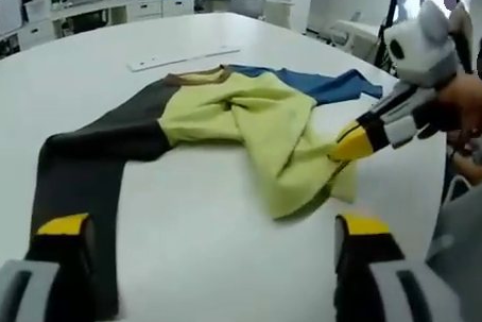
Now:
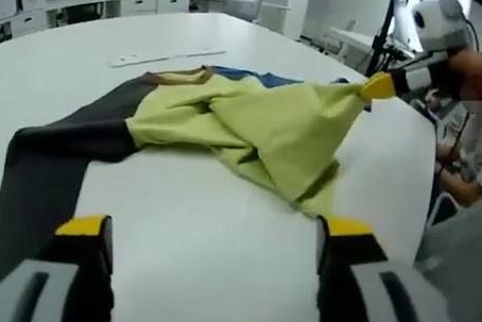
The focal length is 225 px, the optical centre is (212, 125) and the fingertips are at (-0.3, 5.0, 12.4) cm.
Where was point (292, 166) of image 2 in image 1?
[314, 157]
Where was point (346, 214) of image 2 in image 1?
[364, 202]
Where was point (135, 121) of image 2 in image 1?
[166, 121]
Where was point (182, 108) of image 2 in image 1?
[208, 107]
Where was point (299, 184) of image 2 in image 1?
[321, 174]
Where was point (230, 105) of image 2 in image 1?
[253, 101]
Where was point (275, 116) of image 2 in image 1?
[295, 110]
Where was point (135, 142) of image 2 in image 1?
[169, 141]
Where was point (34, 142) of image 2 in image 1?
[68, 147]
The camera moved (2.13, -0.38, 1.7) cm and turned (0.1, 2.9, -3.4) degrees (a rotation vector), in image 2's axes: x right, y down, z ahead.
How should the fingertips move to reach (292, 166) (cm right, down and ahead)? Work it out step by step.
Same point in image 1: (314, 157)
Lens distortion: too large to triangulate
Depth by eye ≈ 22.3 cm
Right of the camera ≈ 8.4 cm
Down from the camera ≈ 4.2 cm
Offset = (right, down, depth) − fingertips = (8.4, 4.2, 22.3) − (-0.3, 5.0, 12.4) = (8.7, -0.8, 9.9) cm
Between the fingers? no
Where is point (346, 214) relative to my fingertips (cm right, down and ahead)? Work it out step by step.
Same point in image 1: (364, 202)
Lens distortion: too large to triangulate
Depth by eye ≈ 20.1 cm
Right of the camera ≈ 14.8 cm
Down from the camera ≈ 9.7 cm
Offset = (right, down, depth) − fingertips = (14.8, 9.7, 20.1) − (-0.3, 5.0, 12.4) = (15.1, 4.7, 7.7) cm
Between the fingers? no
